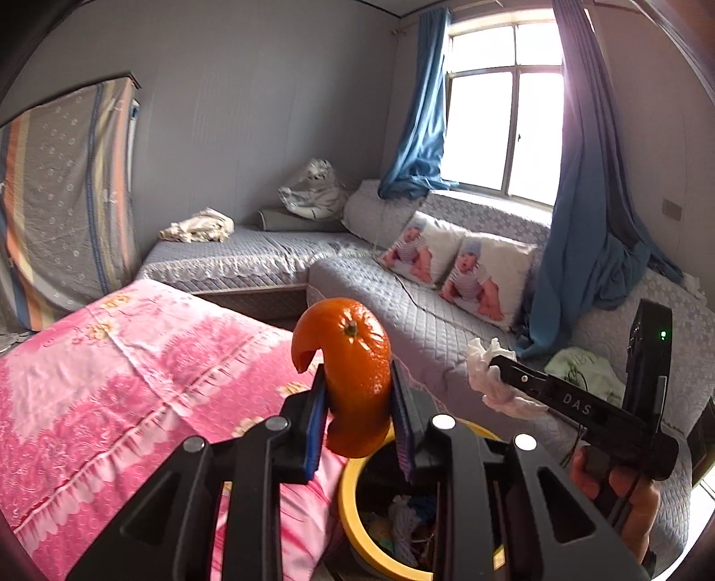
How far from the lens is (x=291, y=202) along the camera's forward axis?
201.4cm

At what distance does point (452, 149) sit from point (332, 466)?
232.5cm

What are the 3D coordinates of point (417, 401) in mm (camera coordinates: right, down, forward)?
(21, 35, 93)

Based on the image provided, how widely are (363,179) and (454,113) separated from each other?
107.9 cm

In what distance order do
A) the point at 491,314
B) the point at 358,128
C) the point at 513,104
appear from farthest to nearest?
the point at 358,128 → the point at 513,104 → the point at 491,314

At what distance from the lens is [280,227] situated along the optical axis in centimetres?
199.0

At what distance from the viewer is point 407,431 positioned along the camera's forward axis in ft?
0.252

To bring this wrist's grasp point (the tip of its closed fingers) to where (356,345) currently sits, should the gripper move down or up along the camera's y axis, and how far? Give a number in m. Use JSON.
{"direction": "up", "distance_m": 0.019}

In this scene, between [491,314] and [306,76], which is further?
[306,76]

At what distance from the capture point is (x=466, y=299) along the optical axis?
1.122 metres

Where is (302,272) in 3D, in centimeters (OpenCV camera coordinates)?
(-30.3, -16.8, 147.3)

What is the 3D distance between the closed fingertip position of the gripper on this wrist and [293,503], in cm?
20.6

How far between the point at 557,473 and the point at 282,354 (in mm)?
434

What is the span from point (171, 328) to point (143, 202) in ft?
6.216

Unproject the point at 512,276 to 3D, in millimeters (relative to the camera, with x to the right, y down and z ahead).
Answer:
(643, -114, 1015)

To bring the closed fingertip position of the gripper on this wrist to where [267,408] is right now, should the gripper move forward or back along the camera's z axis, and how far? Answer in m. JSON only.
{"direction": "forward", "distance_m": 0.199}

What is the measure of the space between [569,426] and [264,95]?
2693 millimetres

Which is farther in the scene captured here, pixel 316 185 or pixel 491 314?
pixel 316 185

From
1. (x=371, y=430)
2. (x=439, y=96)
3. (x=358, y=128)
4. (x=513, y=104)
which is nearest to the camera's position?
(x=371, y=430)

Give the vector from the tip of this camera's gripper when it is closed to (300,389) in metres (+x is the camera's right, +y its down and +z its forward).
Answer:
(-0.081, 0.086, 0.237)

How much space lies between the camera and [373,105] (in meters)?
2.180

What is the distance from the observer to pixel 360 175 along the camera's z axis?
96.59 inches

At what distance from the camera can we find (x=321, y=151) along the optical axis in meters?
2.171

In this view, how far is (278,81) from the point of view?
1.676 meters

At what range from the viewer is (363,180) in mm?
2308

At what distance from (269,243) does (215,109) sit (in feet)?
4.261
